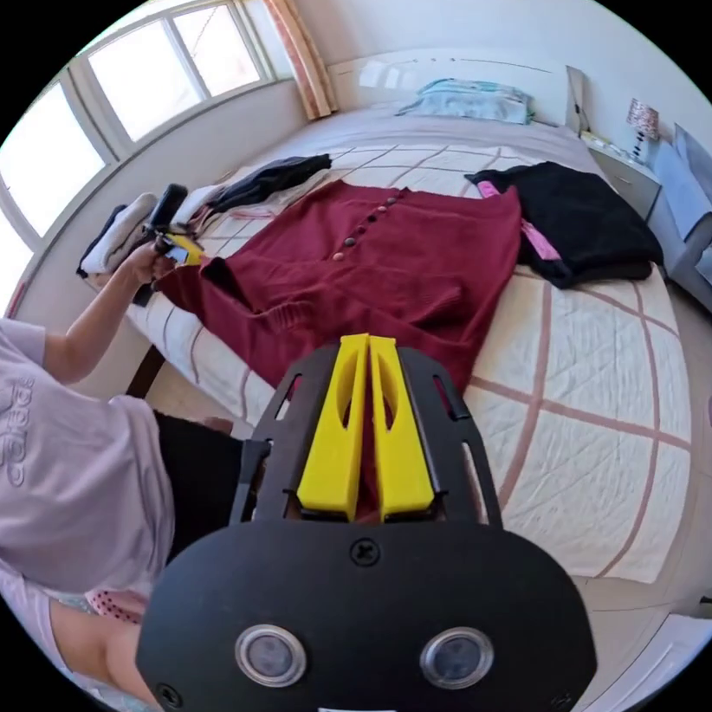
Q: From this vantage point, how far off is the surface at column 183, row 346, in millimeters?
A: I'd say 391 mm.
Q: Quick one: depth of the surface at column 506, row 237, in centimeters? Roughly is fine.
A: I'd estimate 26 cm.
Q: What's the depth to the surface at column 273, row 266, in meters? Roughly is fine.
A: That's 0.35 m.
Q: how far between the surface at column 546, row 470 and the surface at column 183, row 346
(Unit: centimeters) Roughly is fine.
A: Around 56 cm, point to point.
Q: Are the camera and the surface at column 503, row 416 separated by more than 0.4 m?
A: No.
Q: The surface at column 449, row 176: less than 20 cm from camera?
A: No.
